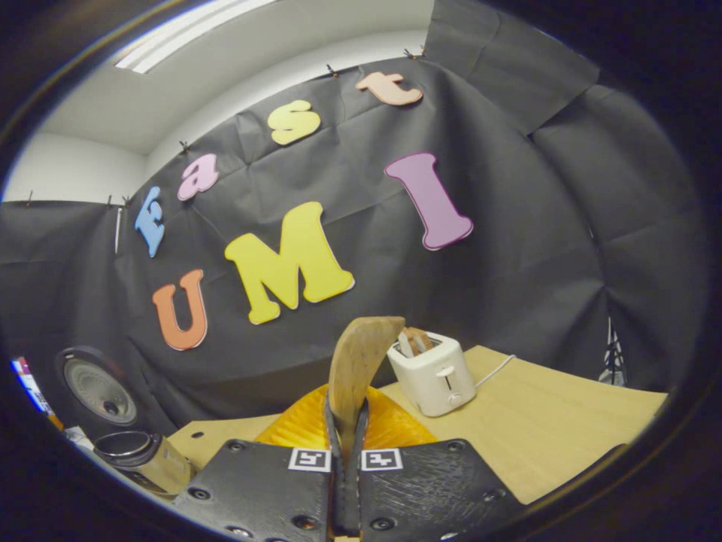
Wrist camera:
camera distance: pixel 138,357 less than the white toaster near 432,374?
No

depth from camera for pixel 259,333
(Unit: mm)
671mm

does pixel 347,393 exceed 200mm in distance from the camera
No

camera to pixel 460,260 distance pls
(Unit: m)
0.628m

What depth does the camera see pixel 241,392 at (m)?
0.661m

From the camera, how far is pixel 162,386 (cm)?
68.3cm

